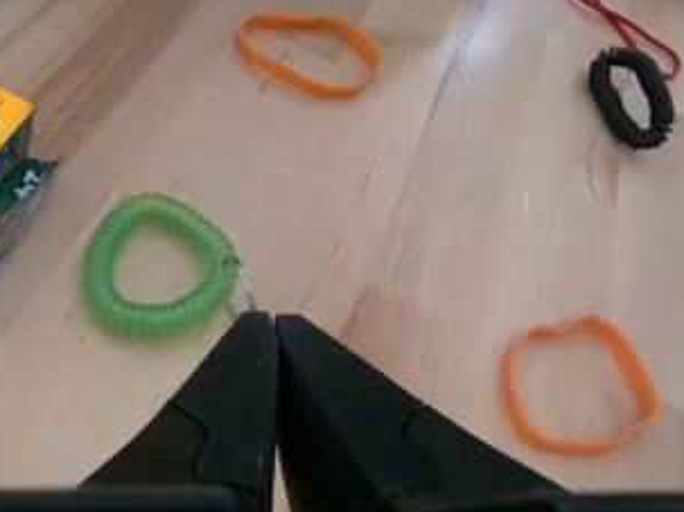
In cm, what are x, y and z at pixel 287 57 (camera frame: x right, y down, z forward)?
(-2.4, -8.7, 31.7)

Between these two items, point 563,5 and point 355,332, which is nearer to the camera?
point 355,332

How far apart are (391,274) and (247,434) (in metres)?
0.204

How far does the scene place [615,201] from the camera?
351mm

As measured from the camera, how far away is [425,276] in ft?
0.909

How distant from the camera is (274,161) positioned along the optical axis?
0.279 m

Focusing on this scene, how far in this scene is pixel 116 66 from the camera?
0.895 feet

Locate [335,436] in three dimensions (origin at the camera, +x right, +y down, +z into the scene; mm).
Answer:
(-1, 17, 71)

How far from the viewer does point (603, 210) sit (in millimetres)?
343

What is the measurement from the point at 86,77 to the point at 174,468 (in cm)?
23.5

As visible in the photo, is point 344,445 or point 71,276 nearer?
point 344,445

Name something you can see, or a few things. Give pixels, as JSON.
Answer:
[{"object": "black ring", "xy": [628, 98]}, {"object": "orange band", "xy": [305, 53]}, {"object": "green coiled ring", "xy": [156, 265]}]

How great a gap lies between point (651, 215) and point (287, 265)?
186mm

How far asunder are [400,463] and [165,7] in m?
0.281

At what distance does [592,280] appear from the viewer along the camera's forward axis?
0.313m

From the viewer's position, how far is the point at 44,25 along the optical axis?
0.884ft

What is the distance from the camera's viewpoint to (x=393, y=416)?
75 millimetres

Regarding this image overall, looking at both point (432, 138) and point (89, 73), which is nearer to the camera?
point (89, 73)
